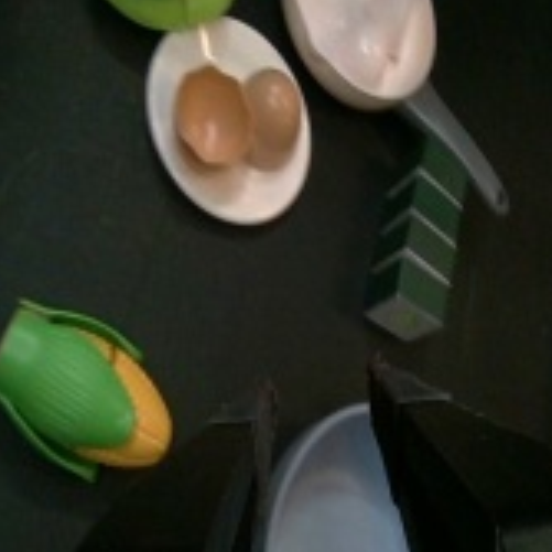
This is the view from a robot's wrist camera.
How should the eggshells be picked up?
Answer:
Gently, with a light grip.
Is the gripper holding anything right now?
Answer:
No, its jaws are open and nothing is held between them.
What's the depth to the corn near (77,394)? Answer in a sentence.
Answer:
The corn near (77,394) sits about 22.0 cm away.
Camera-to-spot at (375,199) range? Tell me briefly.
Answer:
Depth: 33.1 cm.
hey which is further back, the spot at (8,94) or the spot at (447,123)
Answer in a sentence.
Answer:
The spot at (447,123) is further.
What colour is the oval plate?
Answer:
White.
distance from camera to the spot at (173,196)? Tell me briefly.
Answer:
27.6 cm or so.
